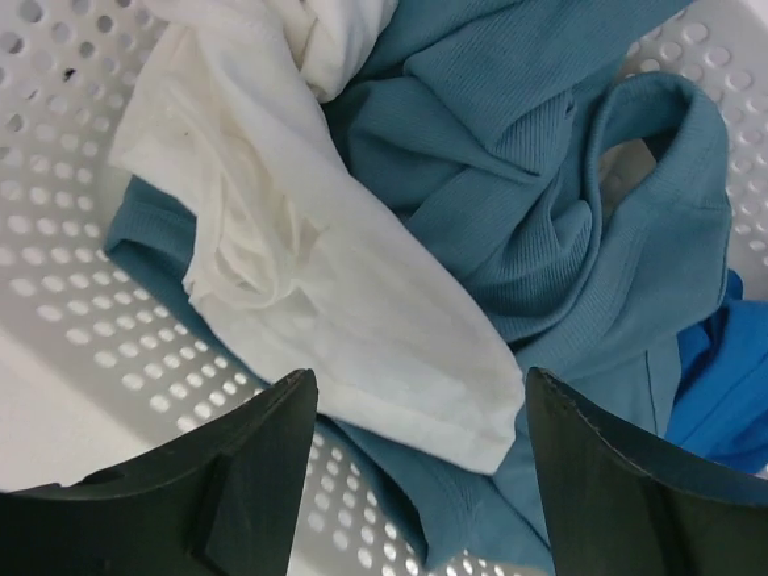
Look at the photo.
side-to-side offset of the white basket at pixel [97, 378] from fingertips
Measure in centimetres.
For the white basket at pixel [97, 378]: 10.3 cm to the left.
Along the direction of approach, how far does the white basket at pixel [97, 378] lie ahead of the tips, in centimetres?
0.7 cm forward.
